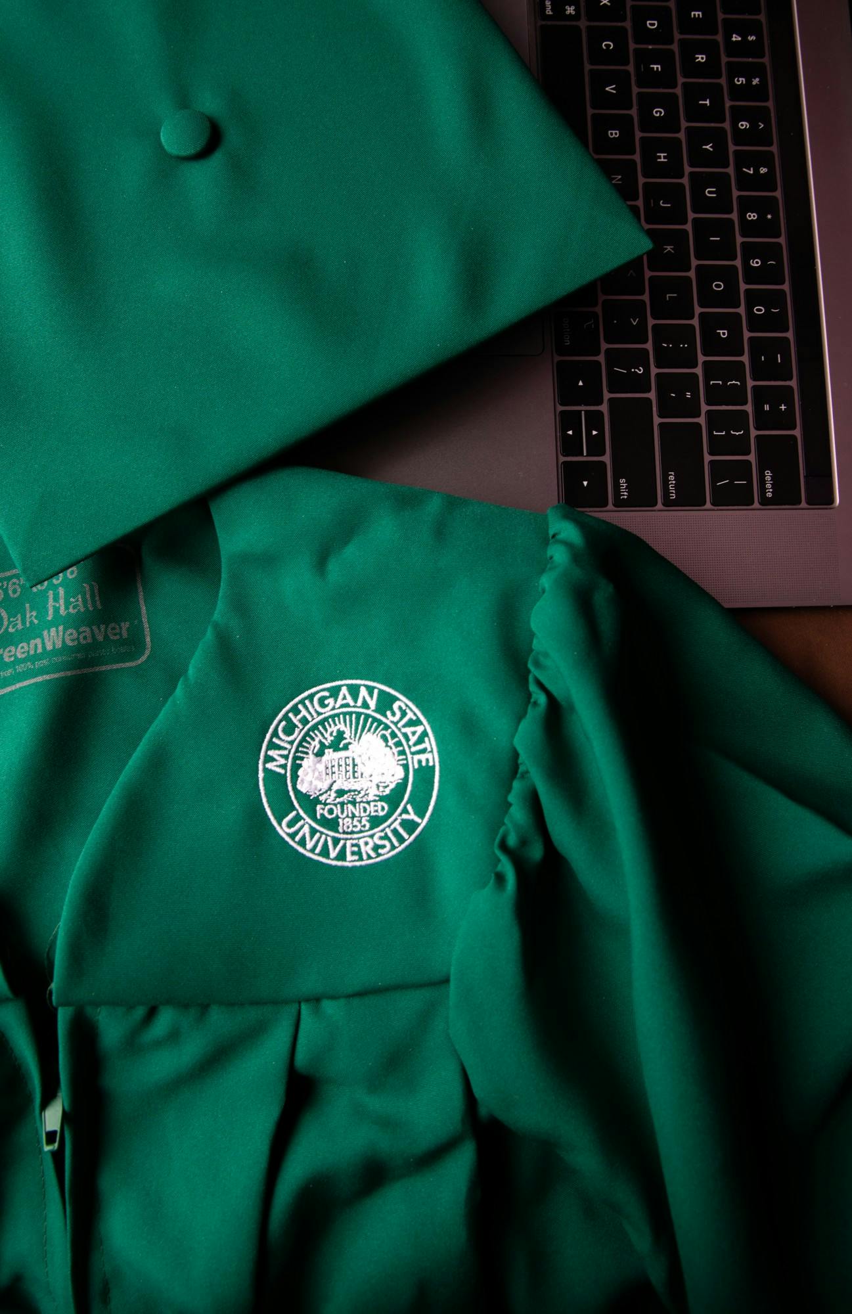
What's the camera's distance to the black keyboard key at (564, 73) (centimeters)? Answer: approx. 45.7 centimeters
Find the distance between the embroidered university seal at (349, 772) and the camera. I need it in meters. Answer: approx. 0.382 meters
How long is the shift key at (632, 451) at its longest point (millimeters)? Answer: approx. 45 millimeters
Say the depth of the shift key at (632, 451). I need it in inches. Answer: approx. 17.4 inches
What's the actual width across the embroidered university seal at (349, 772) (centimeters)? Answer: approx. 6.7 centimeters
